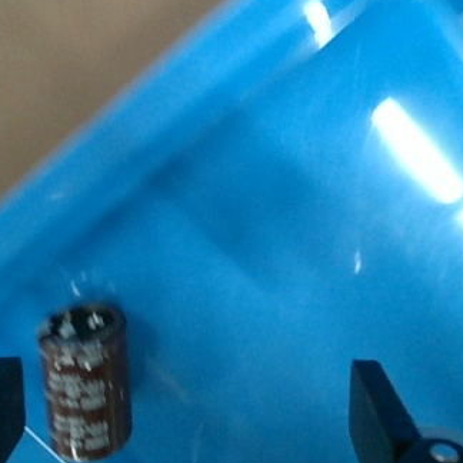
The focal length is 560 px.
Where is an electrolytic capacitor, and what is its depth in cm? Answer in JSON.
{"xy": [85, 380], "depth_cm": 17.4}
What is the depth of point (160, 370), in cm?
20.8
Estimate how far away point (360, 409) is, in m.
0.138
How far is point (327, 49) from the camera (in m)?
0.174
